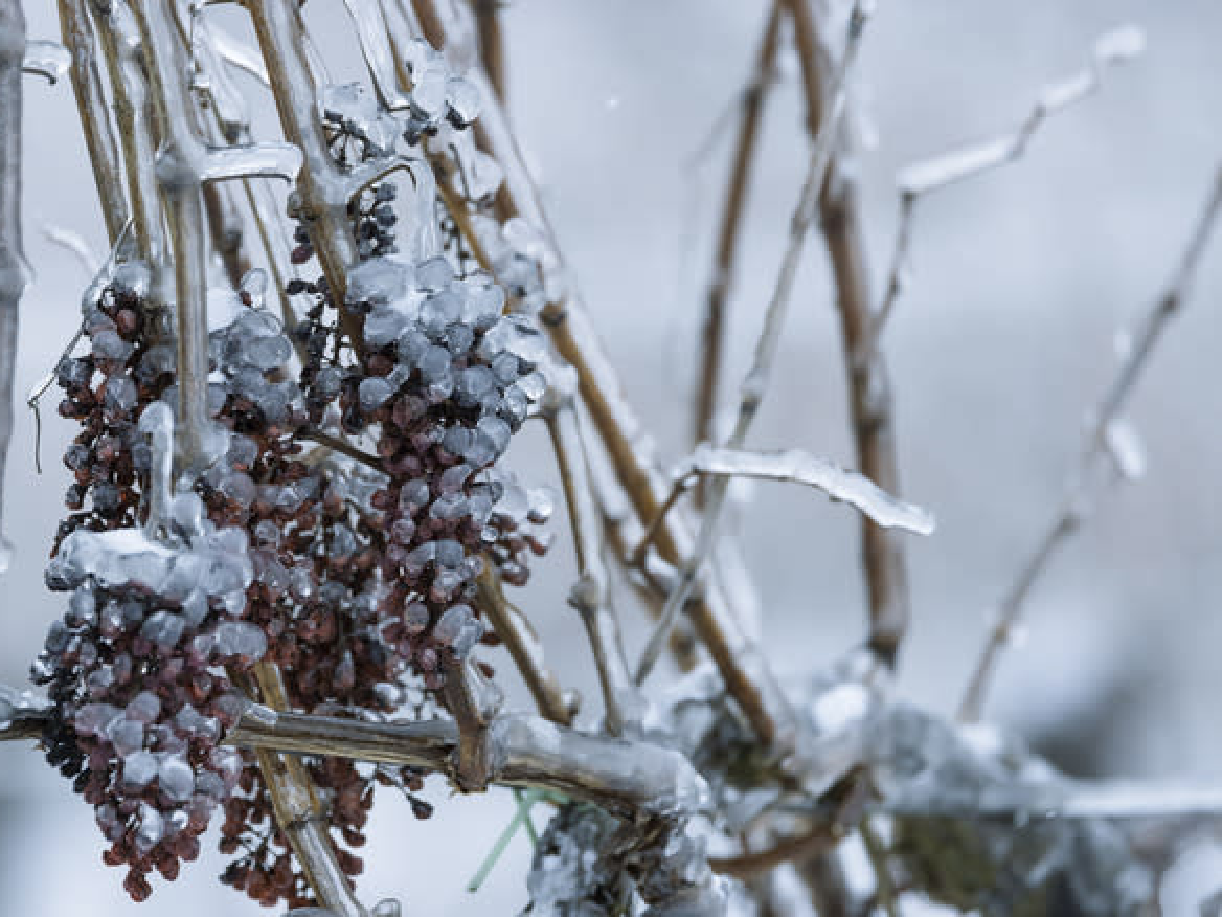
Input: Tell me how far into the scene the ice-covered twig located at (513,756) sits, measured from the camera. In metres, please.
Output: 0.725
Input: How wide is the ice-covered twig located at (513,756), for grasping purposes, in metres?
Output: 0.021
